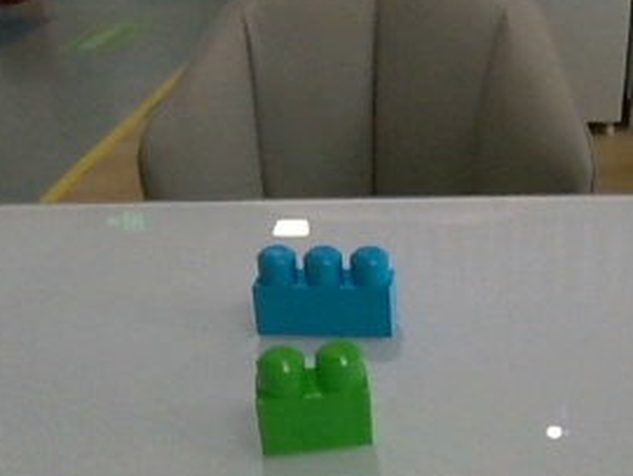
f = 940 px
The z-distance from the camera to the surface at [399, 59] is 105.9 cm.
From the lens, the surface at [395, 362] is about 62.0 cm away.
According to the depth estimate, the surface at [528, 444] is 52.7 cm from the camera.
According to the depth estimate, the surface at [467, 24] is 103.0 cm from the camera.
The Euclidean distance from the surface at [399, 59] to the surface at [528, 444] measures 62.0 cm.
